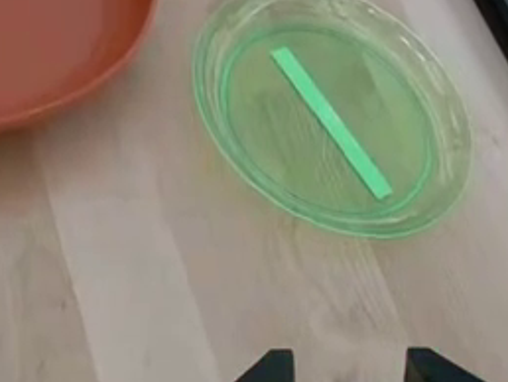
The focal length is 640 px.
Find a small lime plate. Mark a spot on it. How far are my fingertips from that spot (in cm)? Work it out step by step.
Where the fingertips would meet: at (346, 373), depth: about 10.9 cm
Small lime plate: at (333, 107), depth: about 34.1 cm
Forward = object depth - fingertip depth = 34.1 - 10.9 = 23.2 cm
Right of the fingertips: about 1.6 cm
Down from the fingertips: about -10.3 cm
Distance = sqrt(forward^2 + right^2 + down^2) = sqrt(23.2^2 + 1.6^2 + (-10.3)^2) = 25.4 cm
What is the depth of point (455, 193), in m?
0.347
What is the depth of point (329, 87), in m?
0.347
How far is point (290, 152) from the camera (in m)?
0.318
